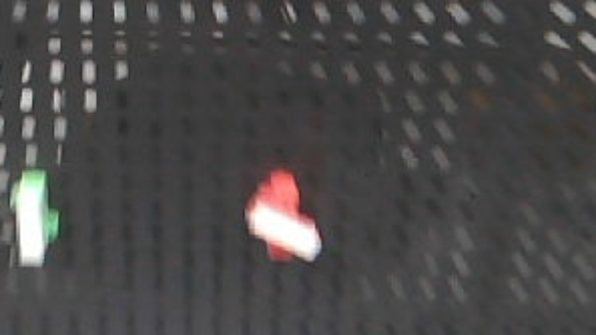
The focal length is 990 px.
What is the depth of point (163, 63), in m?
0.477
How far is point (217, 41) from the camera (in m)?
0.472
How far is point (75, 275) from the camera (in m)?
0.534
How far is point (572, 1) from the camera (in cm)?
46.1
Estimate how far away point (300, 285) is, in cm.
53.3
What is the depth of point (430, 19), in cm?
46.2
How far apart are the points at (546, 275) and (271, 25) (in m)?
0.208
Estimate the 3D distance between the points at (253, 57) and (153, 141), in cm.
6.9
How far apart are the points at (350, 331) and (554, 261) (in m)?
0.115
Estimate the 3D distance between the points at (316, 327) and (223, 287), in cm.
5.8
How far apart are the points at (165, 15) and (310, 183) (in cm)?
11.7
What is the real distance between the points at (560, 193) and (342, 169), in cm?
11.3
